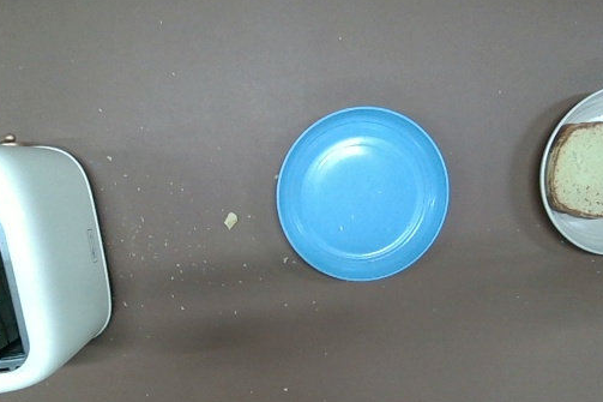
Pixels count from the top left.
<question>Which one is more distant from the lens: the toaster or the plate at (363, 175)?</question>
<answer>plate</answer>
<question>width of the plate at (363, 175)? Report lengths in centimetres. Digits only.</question>
<answer>19.6</answer>
<question>Range to the top bread slice at (601, 161)? Report lengths in centimetres. Digits only.</question>
<answer>53.2</answer>
